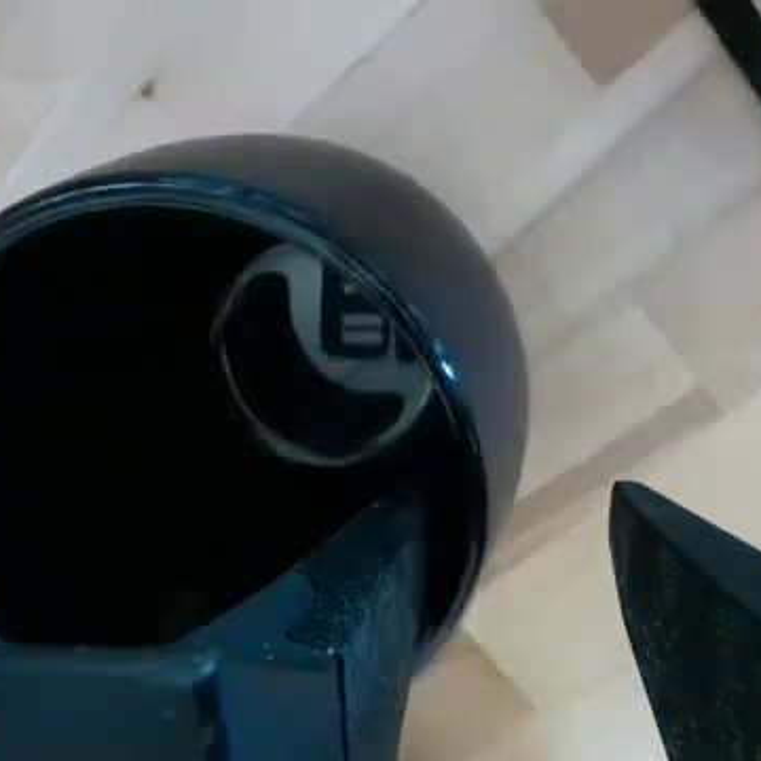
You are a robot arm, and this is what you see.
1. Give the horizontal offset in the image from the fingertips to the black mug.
5.0 centimeters to the left
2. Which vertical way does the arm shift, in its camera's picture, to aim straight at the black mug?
Up
